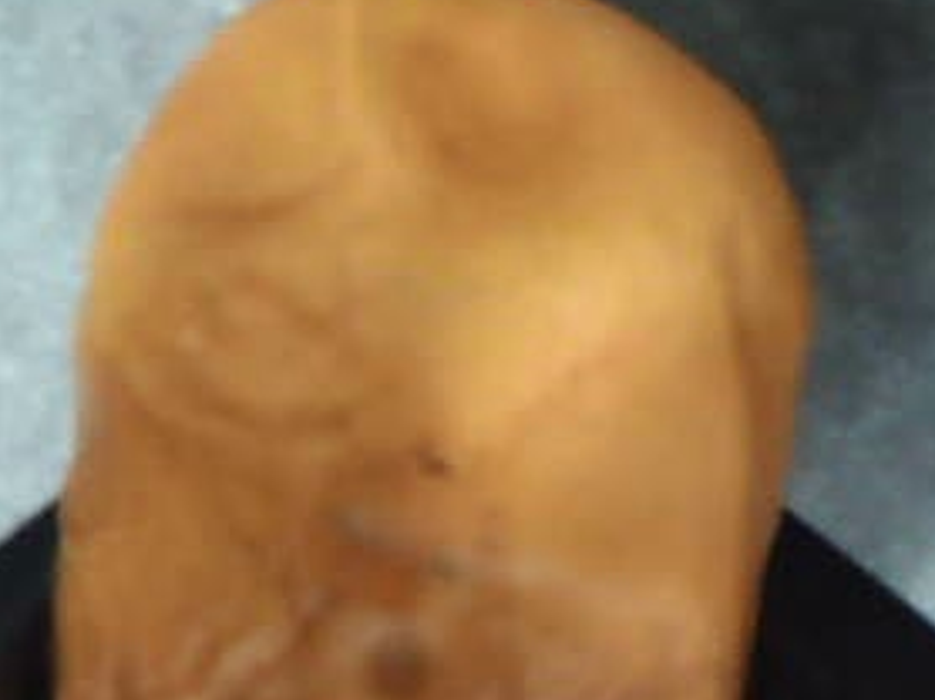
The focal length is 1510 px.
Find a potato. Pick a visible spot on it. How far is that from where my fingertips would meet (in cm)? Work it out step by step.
Where the fingertips would meet: pixel (402, 527), depth ≈ 12.3 cm
Potato: pixel (435, 338), depth ≈ 9.0 cm
Forward = object depth - fingertip depth = 9.0 - 12.3 = -3.3 cm
Right of the fingertips ≈ 0.2 cm
Down from the fingertips ≈ -1.9 cm
Total distance = √(forward² + right² + down²) = √((-3.3)² + 0.2² + (-1.9)²) = 3.8 cm
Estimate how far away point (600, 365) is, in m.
0.09
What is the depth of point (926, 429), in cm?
12.6
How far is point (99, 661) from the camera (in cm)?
9.4
